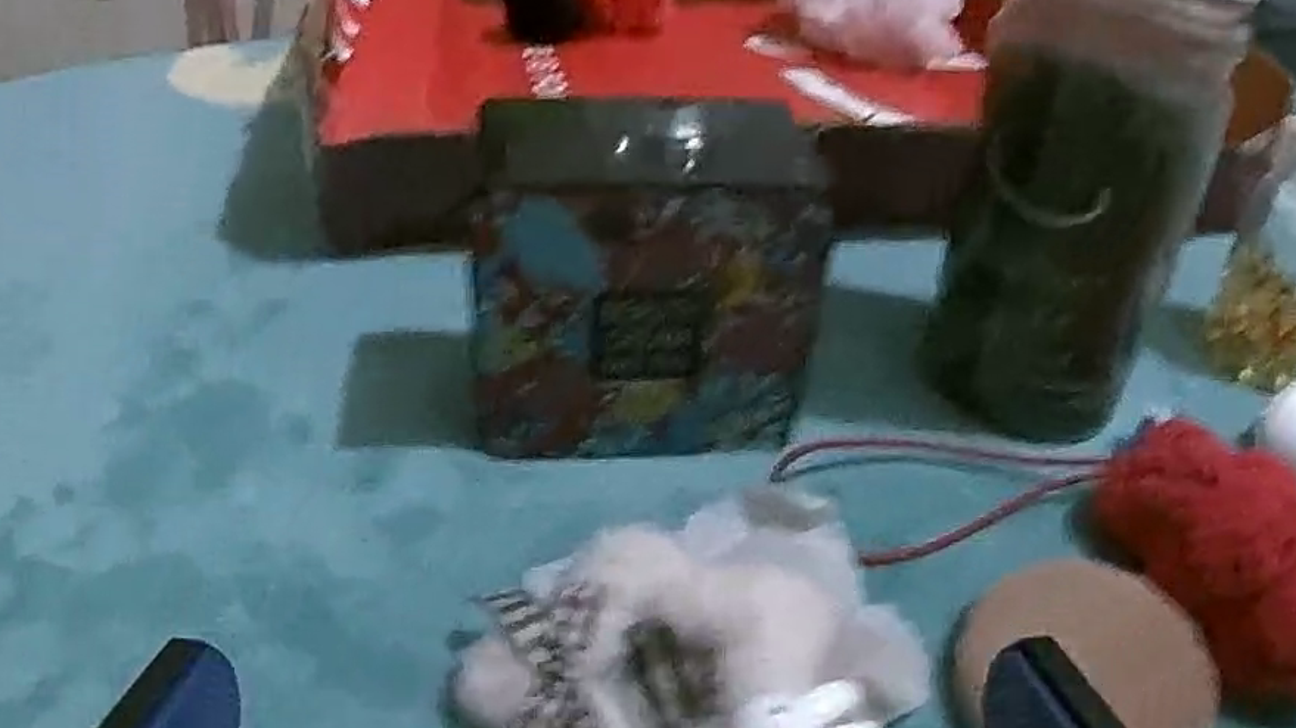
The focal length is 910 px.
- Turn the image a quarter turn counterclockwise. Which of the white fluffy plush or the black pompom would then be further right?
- The white fluffy plush.
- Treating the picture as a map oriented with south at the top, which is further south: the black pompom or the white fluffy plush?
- The black pompom.
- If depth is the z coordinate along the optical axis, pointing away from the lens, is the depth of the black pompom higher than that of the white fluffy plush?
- Yes.
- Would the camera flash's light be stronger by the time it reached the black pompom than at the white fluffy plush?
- No.
